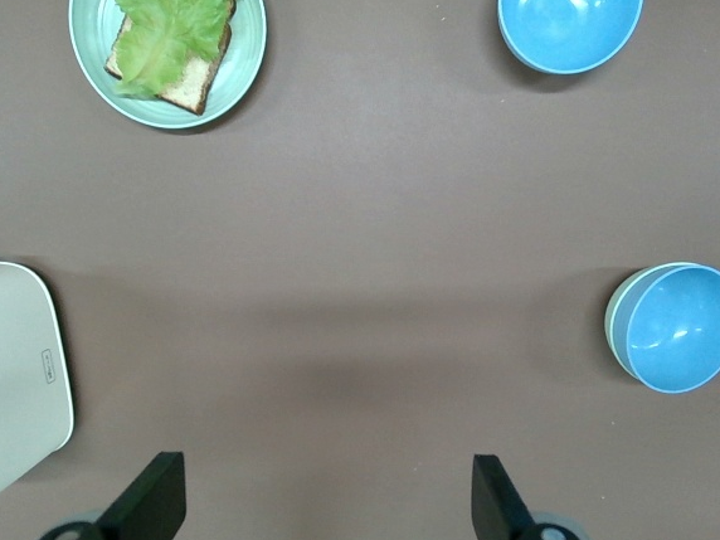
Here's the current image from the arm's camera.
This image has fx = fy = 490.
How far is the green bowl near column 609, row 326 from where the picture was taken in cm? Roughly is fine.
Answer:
51
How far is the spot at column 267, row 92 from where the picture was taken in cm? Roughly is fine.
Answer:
52
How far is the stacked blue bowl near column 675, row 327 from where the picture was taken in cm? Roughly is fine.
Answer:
53
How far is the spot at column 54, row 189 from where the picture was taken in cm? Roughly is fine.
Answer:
54
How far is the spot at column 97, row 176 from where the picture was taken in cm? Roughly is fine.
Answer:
54
